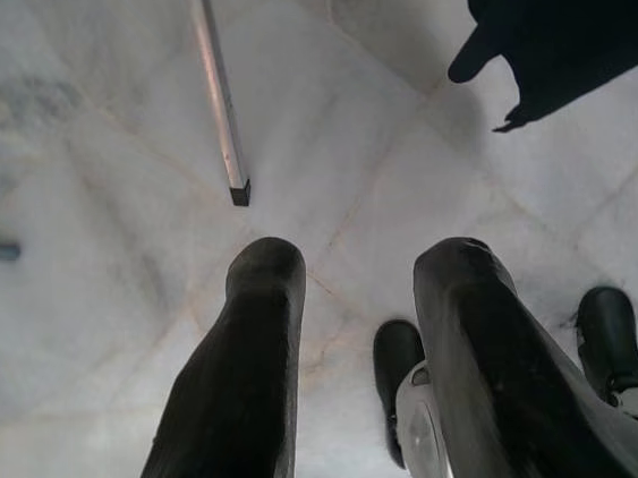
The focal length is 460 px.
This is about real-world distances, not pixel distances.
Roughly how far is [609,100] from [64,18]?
2.446 ft

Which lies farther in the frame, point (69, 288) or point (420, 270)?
point (69, 288)

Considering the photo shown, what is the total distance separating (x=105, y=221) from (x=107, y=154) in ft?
0.300

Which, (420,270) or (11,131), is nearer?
(420,270)

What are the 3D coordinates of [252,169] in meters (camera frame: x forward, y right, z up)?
(0.621, -0.089, 0.094)

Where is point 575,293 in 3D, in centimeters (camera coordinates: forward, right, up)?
(60.4, 34.2, -7.3)

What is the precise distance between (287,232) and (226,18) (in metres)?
0.302

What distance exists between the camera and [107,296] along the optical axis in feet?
2.079

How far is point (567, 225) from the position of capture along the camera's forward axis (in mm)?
604

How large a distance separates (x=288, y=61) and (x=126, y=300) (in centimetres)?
39.3

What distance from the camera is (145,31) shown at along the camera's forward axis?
62.8cm

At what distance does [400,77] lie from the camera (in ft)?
2.010

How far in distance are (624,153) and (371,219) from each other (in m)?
0.348

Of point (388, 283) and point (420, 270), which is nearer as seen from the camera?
point (420, 270)

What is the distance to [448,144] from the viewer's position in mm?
610

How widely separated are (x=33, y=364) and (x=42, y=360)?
0.014 meters

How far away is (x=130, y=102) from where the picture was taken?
629 mm

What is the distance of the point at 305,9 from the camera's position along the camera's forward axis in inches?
24.39

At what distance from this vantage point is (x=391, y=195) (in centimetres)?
61.3

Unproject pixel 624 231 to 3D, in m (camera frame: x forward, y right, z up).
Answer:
(0.601, 0.408, 0.010)

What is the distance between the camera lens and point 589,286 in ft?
1.978
